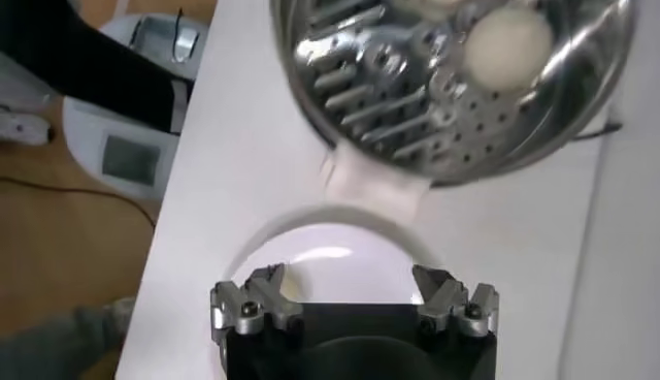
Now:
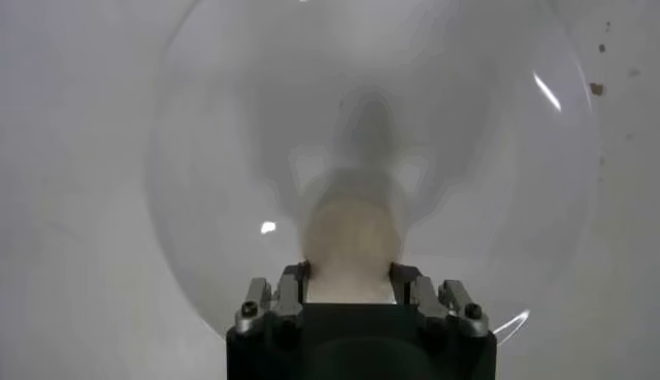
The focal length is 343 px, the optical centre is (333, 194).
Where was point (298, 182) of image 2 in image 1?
hidden
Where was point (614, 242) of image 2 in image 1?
out of view
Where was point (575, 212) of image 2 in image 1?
out of view
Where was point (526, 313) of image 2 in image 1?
out of view
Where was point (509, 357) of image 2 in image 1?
out of view
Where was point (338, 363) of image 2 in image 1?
on the gripper
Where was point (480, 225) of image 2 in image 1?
out of view
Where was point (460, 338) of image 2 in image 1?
on the gripper
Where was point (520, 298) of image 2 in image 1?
out of view
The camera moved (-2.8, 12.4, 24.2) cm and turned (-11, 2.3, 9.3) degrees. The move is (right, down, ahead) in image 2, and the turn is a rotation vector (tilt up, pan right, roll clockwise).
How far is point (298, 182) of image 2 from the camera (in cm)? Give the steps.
Same point in image 1: hidden, so can't triangulate
Depth ≈ 25.3 cm
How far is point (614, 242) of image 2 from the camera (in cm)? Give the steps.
Same point in image 1: out of view, so can't triangulate
Depth ≈ 27.3 cm
